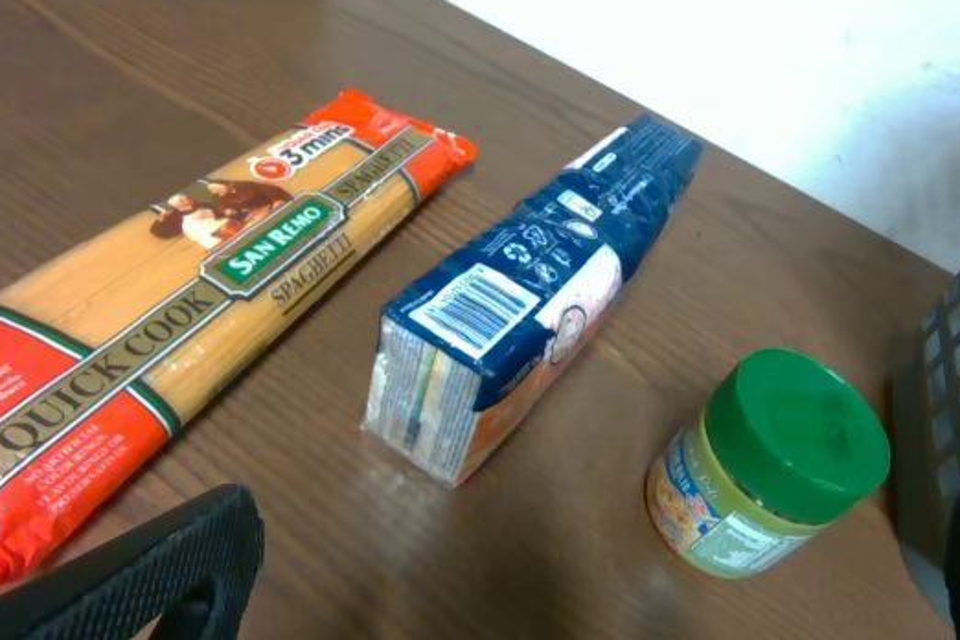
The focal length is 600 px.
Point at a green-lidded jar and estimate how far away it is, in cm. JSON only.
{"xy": [775, 464], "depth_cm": 21.1}
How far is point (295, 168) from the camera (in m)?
0.310
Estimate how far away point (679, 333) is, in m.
0.371
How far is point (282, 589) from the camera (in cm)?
20.5
